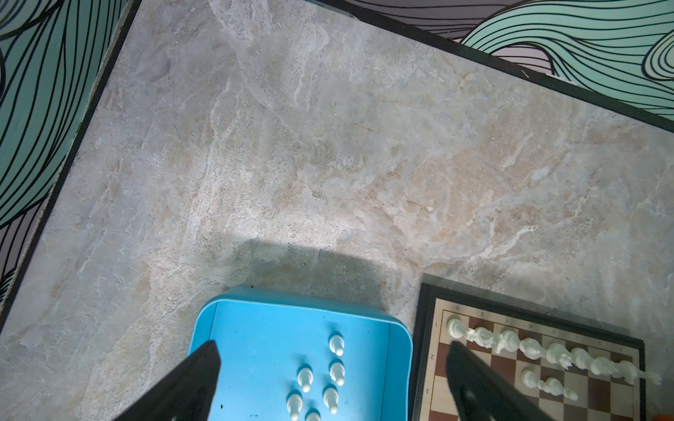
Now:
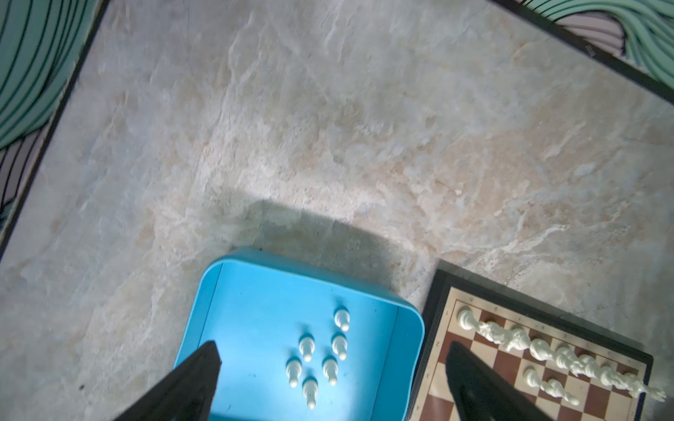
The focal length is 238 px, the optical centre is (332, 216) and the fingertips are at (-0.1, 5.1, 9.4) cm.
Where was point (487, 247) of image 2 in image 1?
[465, 256]
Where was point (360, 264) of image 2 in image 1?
[348, 288]
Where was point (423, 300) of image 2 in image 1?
[413, 314]
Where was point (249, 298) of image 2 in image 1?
[244, 336]
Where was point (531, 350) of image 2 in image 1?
[521, 349]
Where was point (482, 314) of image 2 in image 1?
[470, 321]
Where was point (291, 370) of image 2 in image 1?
[292, 404]
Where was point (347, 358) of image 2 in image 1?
[345, 383]
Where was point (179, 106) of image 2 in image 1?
[168, 165]
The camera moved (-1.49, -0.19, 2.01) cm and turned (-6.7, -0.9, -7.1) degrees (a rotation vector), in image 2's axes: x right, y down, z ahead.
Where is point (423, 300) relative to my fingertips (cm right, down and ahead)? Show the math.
Match in image 1: (413, 314)
Lens distortion: small
With the camera's turn undone = (413, 314) rotated by (6.7, 0.9, 7.1) degrees = (403, 292)
Parallax in x = 403 - 423 = -20 px
Pixels from centre = 403 - 332 = 71 px
Depth = (focal length * move right - pixels from centre * move ahead) / parallax = (238 * (-1.49) - 71 * 2.01) / (-20) = (-354.62 - 142.71) / (-20) = -497.33 / (-20) = 24.9 cm
Right of the camera ≈ 9.6 cm
Down from the camera ≈ 8.2 cm
From the fingertips = (right, down, depth) - fingertips = (9.6, 8.2, 24.9) - (-0.1, 5.1, 9.4) = (9.7, 3.1, 15.5) cm
Would the fingertips close on that exact spot? no
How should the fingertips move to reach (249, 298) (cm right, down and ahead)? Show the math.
Match in image 1: (244, 336)
Lens distortion: small
With the camera's turn undone = (244, 336) rotated by (6.7, 0.9, 7.1) degrees = (240, 292)
Parallax in x = 240 - 249 = -9 px, too small to triangulate
Estimated depth ≈ 23.2 cm
Right of the camera ≈ -8.1 cm
Down from the camera ≈ 7.5 cm
From the fingertips = (right, down, depth) - fingertips = (-8.1, 7.5, 23.2) - (-0.1, 5.1, 9.4) = (-8.0, 2.4, 13.8) cm
Would the fingertips close on that exact spot? no
